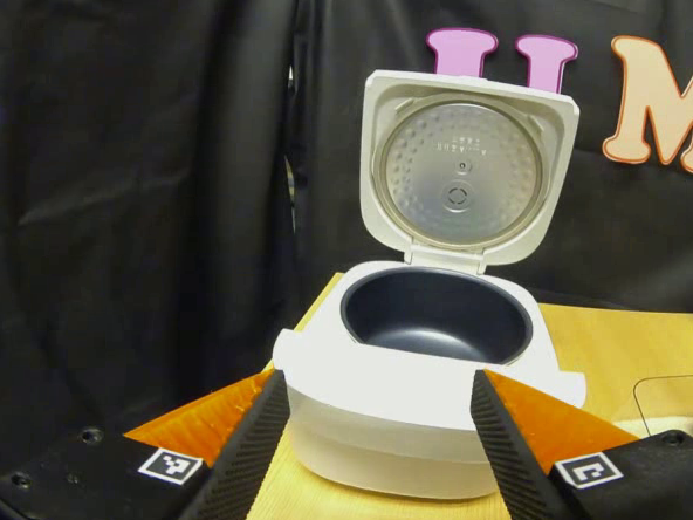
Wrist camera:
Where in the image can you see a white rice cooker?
(432, 396)
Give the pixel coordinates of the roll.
Not visible
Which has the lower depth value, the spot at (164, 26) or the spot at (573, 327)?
spot at (164, 26)
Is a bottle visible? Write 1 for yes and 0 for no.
0
